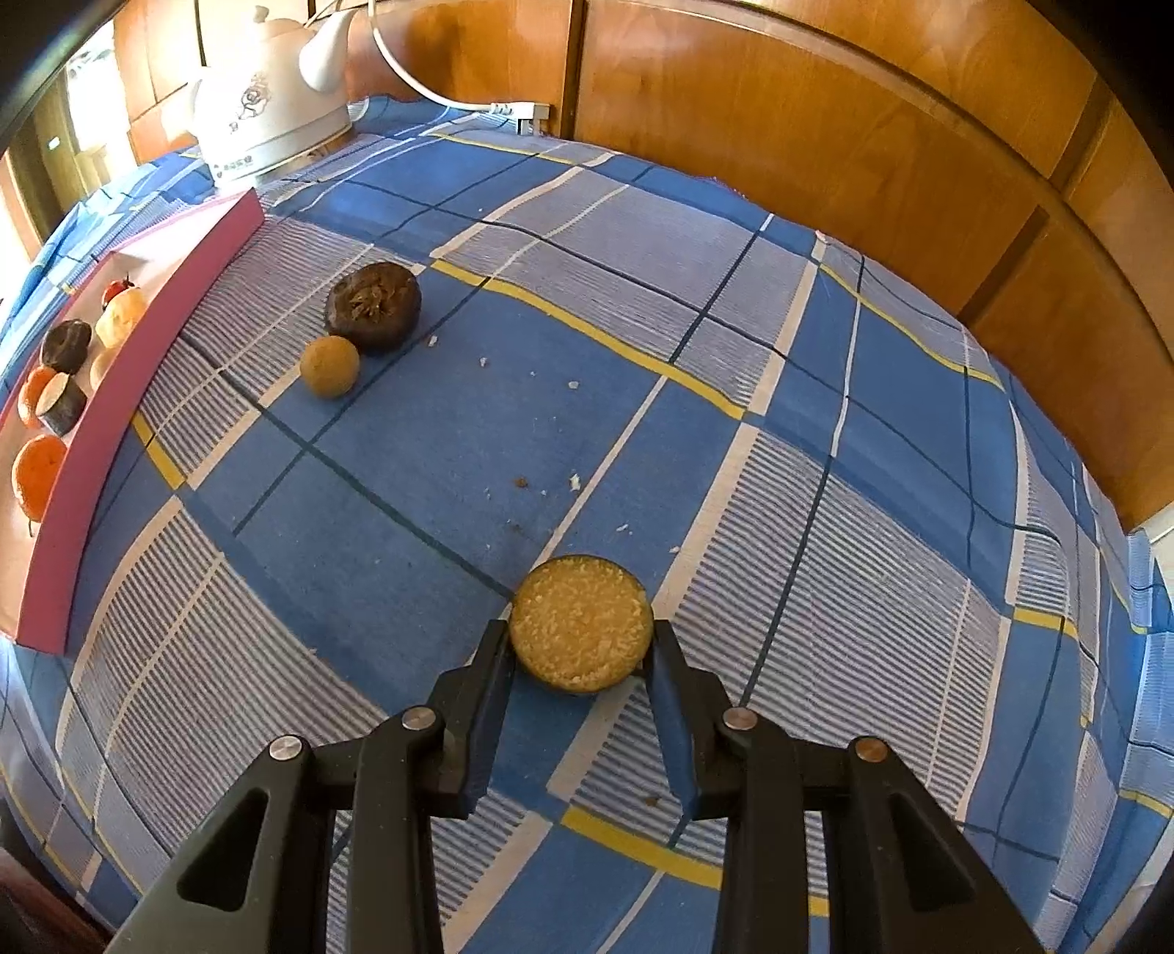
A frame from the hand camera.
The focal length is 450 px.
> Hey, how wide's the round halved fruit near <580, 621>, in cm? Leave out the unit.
3.6
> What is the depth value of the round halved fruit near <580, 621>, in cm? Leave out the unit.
10.7
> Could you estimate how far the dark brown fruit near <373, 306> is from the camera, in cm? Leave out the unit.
14.8
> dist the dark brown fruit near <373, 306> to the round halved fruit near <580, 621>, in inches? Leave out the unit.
5.4
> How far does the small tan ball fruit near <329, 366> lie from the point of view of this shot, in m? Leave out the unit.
0.139
